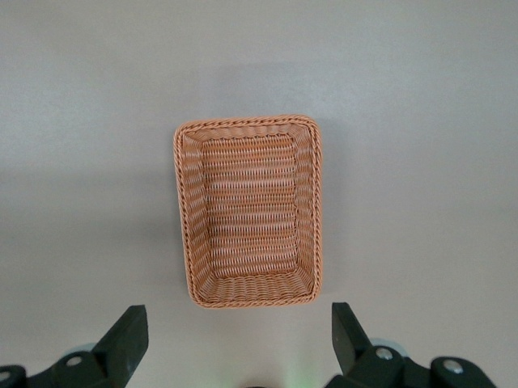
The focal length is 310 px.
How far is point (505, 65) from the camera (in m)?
0.541
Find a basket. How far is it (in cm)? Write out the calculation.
Pixel: (248, 171)
Endpoints: (245, 118), (256, 305)
Size in the image = sqrt((256 - 245)^2 + (305 - 118)^2) = 187 px
Real size: about 33.7 cm
Distance = focal length * real size / size in the image = 310 * 33.7 / 187 = 55.9 cm
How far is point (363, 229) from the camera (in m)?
0.606
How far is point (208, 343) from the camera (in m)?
0.659
